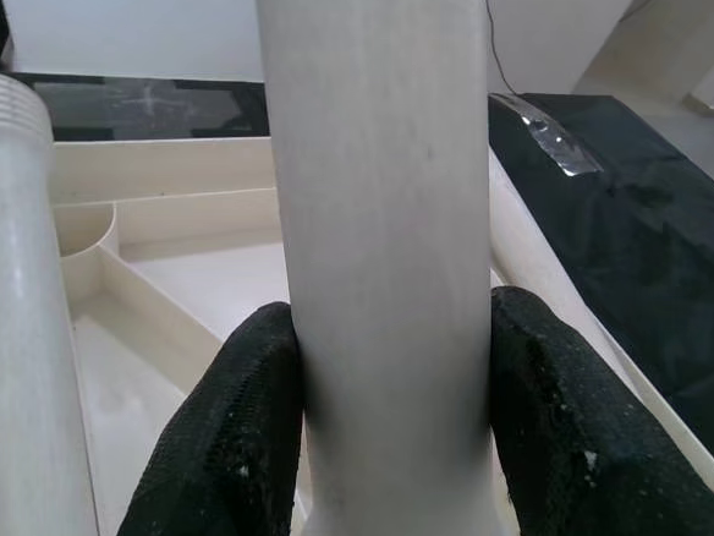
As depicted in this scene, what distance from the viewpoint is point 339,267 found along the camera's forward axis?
75 mm

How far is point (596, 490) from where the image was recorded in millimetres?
58

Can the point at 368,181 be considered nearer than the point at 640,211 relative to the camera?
Yes

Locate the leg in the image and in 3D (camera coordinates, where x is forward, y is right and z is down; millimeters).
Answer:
[380,218], at (72, 3, -7)

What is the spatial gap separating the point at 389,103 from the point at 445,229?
2.0cm

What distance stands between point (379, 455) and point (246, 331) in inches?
1.19

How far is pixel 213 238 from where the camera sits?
0.933 ft

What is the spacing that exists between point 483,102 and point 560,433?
0.051 meters

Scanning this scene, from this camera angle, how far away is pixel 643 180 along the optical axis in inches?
22.01

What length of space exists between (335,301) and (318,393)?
0.71 inches

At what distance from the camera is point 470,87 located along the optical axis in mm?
75

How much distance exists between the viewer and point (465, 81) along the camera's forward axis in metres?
0.074

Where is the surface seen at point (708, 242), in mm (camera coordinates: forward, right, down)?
(521, 371, -27)

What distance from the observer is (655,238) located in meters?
0.488

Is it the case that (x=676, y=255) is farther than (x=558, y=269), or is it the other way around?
(x=676, y=255)

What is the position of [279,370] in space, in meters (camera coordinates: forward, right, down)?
(0.076, -0.012, 0.016)

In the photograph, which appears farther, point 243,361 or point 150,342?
point 150,342

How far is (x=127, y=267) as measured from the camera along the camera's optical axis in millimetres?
230
